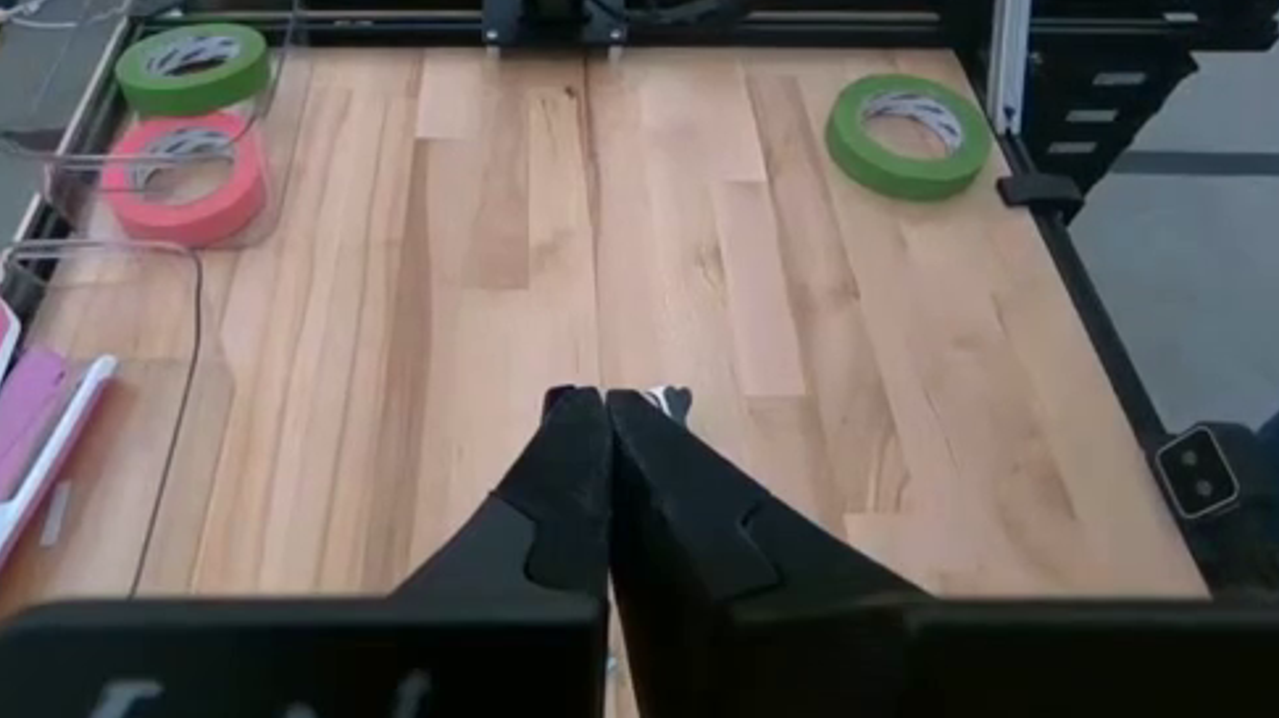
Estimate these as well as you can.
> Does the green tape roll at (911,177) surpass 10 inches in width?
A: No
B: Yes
A
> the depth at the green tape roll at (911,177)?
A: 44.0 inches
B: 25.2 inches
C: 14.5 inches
B
